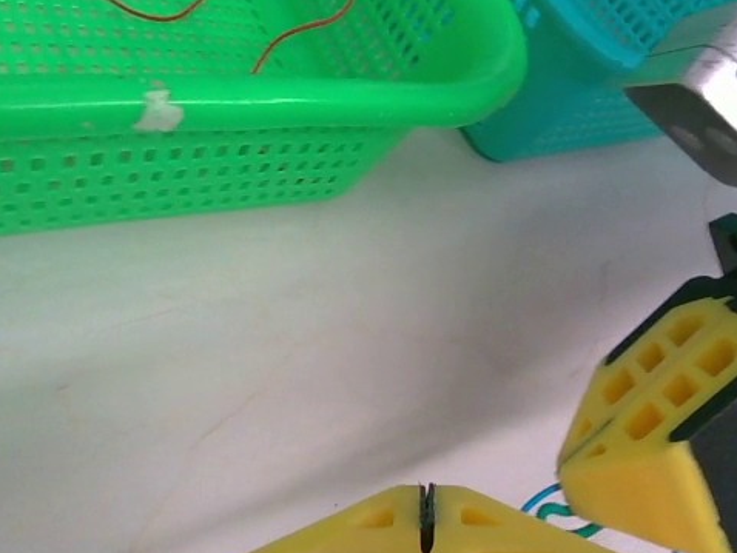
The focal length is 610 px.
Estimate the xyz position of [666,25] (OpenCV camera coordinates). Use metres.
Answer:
(0.219, -0.185, 0.430)

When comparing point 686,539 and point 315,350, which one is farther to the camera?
point 315,350

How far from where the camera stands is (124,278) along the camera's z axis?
0.224 meters

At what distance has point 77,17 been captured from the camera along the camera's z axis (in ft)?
0.903

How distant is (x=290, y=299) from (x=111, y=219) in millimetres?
70

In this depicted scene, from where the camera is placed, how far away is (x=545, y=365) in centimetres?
27.7

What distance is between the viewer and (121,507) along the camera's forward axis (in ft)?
0.606

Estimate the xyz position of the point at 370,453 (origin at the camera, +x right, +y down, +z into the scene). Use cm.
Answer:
(0.1, 6.5, 22.2)

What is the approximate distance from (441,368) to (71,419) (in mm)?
137

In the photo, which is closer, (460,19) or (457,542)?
(457,542)

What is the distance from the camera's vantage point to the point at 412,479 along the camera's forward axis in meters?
0.223

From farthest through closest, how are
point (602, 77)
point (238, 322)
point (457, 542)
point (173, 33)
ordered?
point (173, 33), point (602, 77), point (238, 322), point (457, 542)

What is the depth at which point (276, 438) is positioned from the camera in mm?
213

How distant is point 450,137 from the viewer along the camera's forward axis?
34.0cm

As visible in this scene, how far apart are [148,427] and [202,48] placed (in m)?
0.183

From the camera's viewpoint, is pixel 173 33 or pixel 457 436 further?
pixel 173 33

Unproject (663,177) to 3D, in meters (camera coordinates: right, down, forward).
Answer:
(0.207, -0.069, 0.410)

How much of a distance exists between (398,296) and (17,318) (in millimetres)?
141

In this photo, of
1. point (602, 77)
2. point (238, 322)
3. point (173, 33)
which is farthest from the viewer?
point (173, 33)

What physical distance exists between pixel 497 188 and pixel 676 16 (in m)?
0.227

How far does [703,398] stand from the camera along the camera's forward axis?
0.132 meters

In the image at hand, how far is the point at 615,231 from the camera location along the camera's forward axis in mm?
353

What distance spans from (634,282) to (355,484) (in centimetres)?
21.0
